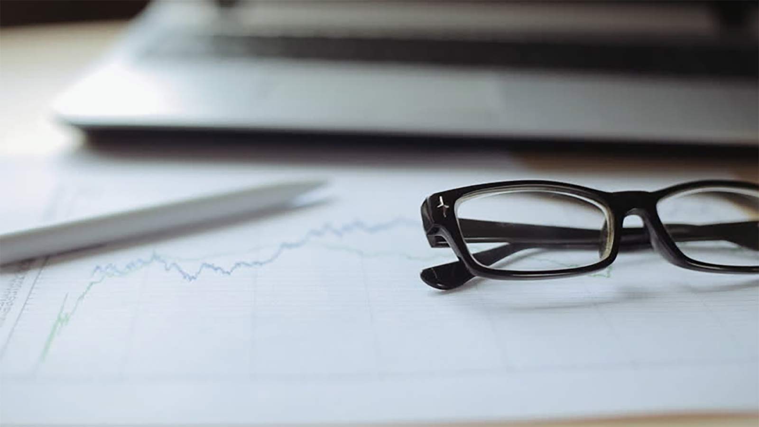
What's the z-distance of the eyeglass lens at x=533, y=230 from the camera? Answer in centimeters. About 35.7 centimeters.
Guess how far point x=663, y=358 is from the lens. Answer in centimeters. That's 30.6 centimeters.
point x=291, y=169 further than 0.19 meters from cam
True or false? True
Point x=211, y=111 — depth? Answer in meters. 0.398 meters from the camera.
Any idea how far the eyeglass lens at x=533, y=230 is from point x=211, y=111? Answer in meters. It's about 0.126 meters.
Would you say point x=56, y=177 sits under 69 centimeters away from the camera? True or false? True
